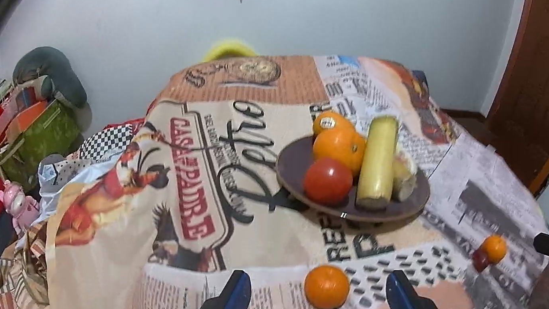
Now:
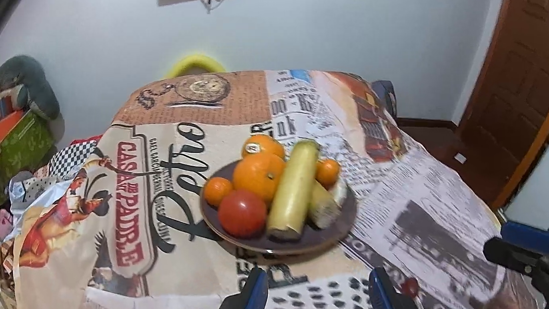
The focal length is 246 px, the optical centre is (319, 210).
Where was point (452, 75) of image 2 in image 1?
[481, 67]
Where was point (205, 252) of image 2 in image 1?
[286, 223]
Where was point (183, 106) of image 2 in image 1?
[236, 85]
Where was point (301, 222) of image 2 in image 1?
[391, 191]
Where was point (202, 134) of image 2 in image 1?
[260, 112]
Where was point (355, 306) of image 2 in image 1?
[439, 273]
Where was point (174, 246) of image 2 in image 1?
[252, 217]
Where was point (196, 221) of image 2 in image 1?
[273, 192]
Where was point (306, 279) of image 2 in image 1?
[392, 248]
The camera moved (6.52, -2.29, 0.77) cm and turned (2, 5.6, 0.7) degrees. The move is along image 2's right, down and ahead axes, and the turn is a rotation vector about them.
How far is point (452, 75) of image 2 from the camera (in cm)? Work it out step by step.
Same point in image 1: (481, 67)
Lens distortion: too large to triangulate
Depth ≈ 158.4 cm
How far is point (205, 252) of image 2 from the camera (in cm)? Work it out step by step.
Same point in image 1: (286, 223)
Lens distortion: too large to triangulate
Depth ≈ 24.1 cm
